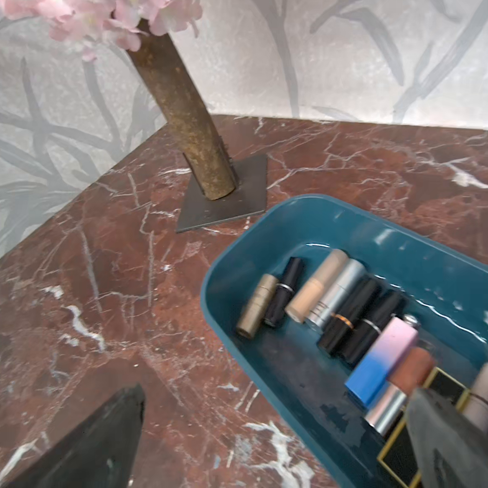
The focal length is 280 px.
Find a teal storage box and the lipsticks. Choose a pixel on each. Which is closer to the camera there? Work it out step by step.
Teal storage box: at (446, 265), depth ≈ 22.1 cm
Lipsticks: at (337, 297), depth ≈ 26.7 cm
Comparison: 22.1 < 26.7
Closer: teal storage box
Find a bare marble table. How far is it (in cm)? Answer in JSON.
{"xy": [55, 334], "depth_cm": 37.0}
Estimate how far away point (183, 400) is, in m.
0.27
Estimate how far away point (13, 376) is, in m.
0.34
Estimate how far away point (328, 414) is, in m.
0.23
